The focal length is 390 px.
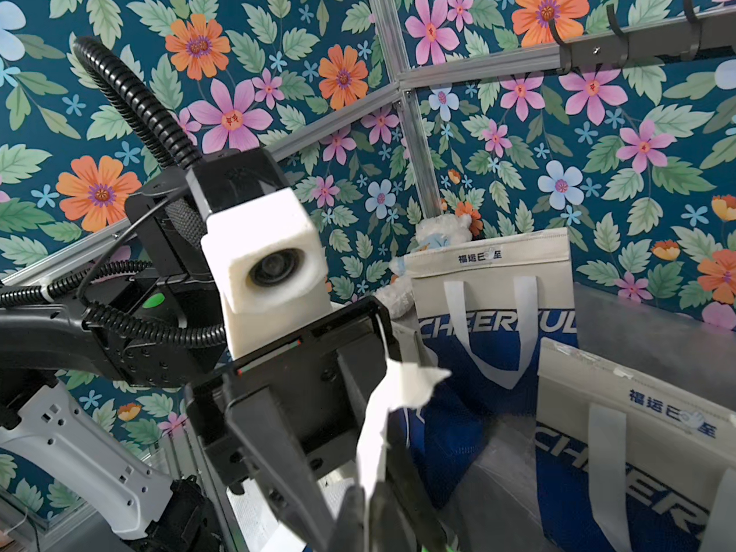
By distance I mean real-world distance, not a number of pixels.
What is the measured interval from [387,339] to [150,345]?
14.9 centimetres

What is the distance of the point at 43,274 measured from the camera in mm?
625

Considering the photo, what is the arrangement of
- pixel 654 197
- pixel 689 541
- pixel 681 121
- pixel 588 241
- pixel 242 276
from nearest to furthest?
pixel 242 276 < pixel 689 541 < pixel 681 121 < pixel 654 197 < pixel 588 241

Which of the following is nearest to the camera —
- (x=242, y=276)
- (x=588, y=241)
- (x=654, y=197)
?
(x=242, y=276)

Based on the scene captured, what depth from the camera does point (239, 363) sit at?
18.2 cm

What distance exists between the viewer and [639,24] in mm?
505

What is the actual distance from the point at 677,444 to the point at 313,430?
0.26 metres

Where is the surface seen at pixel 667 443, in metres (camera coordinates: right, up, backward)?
(0.211, -0.111, -0.282)

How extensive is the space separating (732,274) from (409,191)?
62.9cm

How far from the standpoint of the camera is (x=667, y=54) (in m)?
0.49

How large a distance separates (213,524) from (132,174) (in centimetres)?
55.9

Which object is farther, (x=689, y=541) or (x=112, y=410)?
(x=112, y=410)

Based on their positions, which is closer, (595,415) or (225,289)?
(225,289)

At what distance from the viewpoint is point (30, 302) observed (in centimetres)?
28.7

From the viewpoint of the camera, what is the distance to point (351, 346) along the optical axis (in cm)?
18.7

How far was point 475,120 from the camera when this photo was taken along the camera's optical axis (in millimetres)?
794

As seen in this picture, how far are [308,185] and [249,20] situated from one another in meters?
0.30

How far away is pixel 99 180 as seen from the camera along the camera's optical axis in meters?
0.64

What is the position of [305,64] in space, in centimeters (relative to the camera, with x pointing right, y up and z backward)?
(-12.3, 38.8, -77.2)

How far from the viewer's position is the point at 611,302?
714 mm

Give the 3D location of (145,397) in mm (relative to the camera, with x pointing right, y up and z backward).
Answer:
(-449, -229, -771)

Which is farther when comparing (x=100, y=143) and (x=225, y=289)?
(x=100, y=143)

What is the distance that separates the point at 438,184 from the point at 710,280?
55.0cm
